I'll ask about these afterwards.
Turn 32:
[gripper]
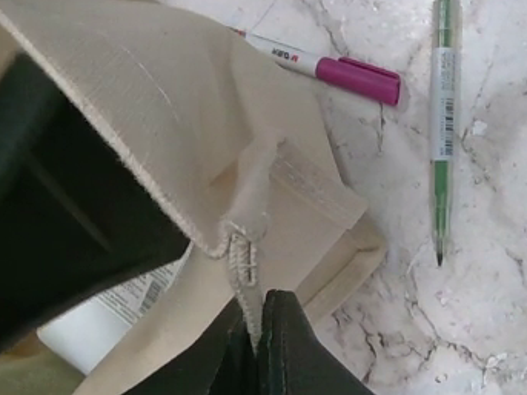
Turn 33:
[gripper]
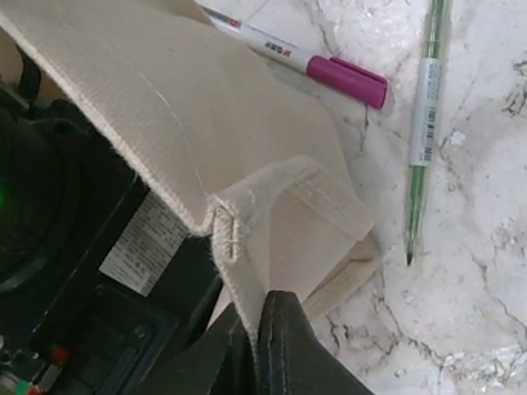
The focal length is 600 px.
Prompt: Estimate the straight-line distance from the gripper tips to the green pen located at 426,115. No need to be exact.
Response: 16 cm

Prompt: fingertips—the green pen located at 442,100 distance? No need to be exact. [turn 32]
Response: 15 cm

